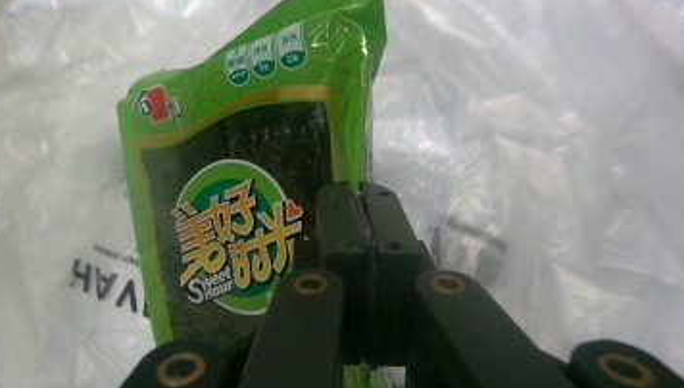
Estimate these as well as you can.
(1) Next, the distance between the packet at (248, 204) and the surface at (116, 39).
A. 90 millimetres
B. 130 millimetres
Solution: B.
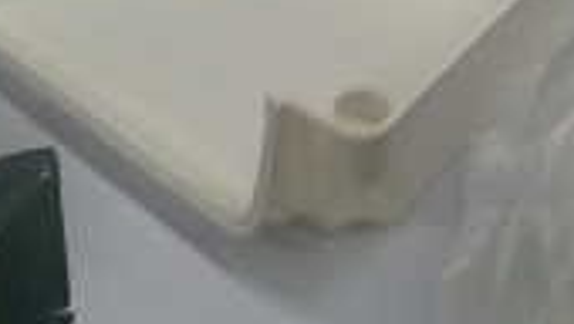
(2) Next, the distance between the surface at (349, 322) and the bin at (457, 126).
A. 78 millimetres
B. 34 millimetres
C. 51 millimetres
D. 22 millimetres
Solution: A.
